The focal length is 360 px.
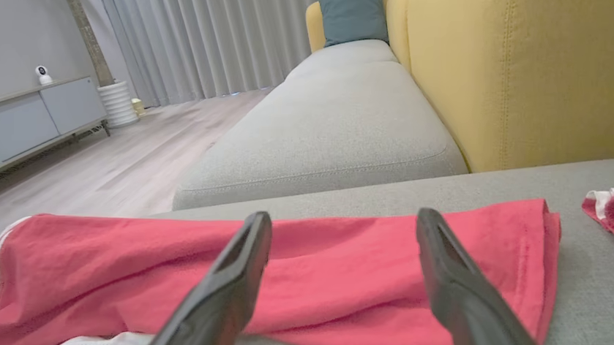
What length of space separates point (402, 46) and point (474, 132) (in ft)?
3.799

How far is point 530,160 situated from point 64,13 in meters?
3.818

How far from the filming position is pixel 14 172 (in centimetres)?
259.4

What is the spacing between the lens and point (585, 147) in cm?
48.2

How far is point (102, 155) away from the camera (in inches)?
100.91

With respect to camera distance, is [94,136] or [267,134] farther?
[94,136]

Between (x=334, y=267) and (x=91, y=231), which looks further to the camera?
(x=91, y=231)

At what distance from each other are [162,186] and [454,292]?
1.804 meters

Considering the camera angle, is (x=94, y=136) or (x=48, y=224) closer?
(x=48, y=224)

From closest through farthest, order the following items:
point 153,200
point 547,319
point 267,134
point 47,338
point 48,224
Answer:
point 547,319, point 47,338, point 48,224, point 267,134, point 153,200

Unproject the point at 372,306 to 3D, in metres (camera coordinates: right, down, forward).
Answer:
(0.043, 0.089, 0.230)

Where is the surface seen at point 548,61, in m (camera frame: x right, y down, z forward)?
(0.318, -0.147, 0.453)

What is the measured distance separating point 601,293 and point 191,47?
4.121m

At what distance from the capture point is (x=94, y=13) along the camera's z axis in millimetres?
3568

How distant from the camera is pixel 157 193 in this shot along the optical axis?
167.3 centimetres

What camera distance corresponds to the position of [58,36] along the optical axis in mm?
3123

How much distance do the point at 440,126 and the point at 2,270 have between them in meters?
0.674

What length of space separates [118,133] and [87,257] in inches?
127.39

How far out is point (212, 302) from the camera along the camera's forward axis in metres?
0.077

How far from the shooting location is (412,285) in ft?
0.742

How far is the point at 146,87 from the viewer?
161.30 inches

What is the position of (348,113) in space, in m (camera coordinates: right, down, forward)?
(0.094, -0.131, 0.806)

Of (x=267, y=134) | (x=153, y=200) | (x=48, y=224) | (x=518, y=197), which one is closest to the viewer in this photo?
(x=48, y=224)
